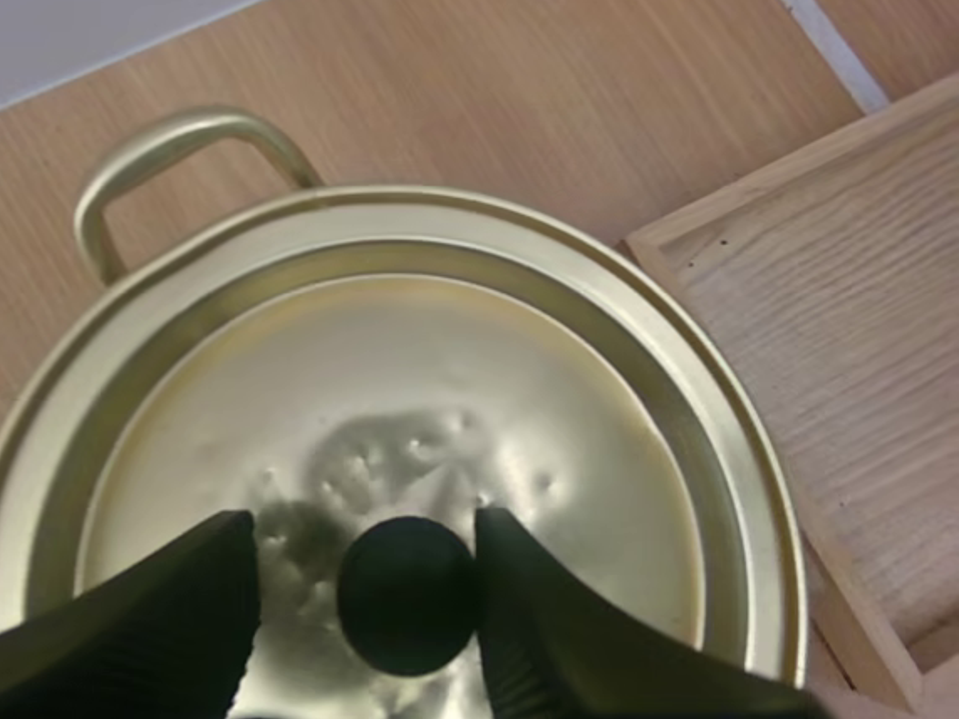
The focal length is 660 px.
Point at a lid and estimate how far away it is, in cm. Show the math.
Location: (349, 357)
Opposite edges: (45, 362), (803, 608)
Size in the image = sqrt((803 - 45)^2 + (608 - 362)^2) = 797 px
Real size: about 16.8 cm
Distance from the camera = focal length * real size / size in the image = 660 * 16.8 / 797 = 13.9 cm
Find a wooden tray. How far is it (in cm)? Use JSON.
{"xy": [815, 265], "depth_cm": 22.4}
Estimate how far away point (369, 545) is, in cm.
11.3
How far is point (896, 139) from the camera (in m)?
0.23
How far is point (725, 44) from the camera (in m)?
0.25
